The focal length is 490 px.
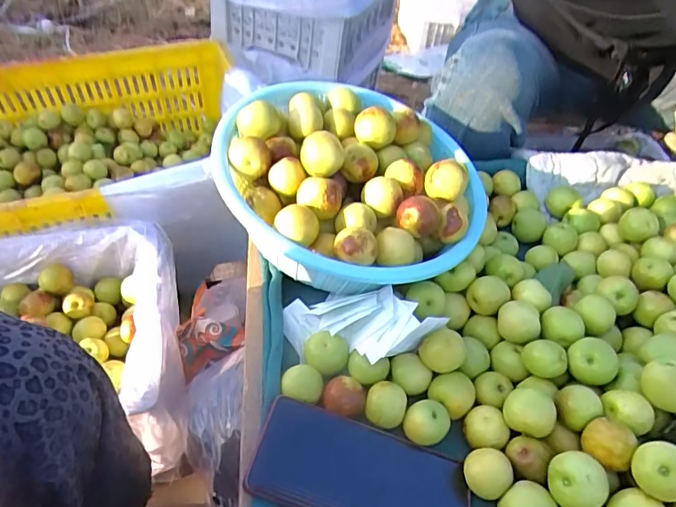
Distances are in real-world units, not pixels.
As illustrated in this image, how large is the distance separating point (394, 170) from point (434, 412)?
218 millimetres

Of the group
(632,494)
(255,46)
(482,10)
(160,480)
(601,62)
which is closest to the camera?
(632,494)

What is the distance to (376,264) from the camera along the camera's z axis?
0.414m

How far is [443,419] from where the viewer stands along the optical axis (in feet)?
1.257

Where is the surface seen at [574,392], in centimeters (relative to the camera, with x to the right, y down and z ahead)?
(18.4, 10.9, 38.1)

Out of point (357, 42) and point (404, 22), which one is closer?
point (357, 42)

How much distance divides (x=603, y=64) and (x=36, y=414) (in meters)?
0.875

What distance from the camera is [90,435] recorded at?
0.328 m

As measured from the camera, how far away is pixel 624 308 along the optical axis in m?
0.455

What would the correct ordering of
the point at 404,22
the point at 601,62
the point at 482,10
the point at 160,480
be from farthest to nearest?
the point at 404,22 > the point at 482,10 > the point at 601,62 > the point at 160,480

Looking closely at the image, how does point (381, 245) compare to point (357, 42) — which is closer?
point (381, 245)

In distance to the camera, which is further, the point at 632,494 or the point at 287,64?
the point at 287,64

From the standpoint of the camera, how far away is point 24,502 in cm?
27.4

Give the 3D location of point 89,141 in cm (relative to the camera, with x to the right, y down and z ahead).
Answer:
(-43.8, -19.9, 86.4)

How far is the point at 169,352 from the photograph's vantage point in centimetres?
61.7

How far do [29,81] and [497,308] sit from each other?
2.774 feet

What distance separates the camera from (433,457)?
386 mm

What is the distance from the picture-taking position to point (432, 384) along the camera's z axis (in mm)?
414

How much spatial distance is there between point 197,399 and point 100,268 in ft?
0.895

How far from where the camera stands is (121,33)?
5.134 feet

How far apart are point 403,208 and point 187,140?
0.716m

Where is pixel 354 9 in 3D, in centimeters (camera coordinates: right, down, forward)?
(2.9, -44.1, 88.3)

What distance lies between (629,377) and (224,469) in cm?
38.6
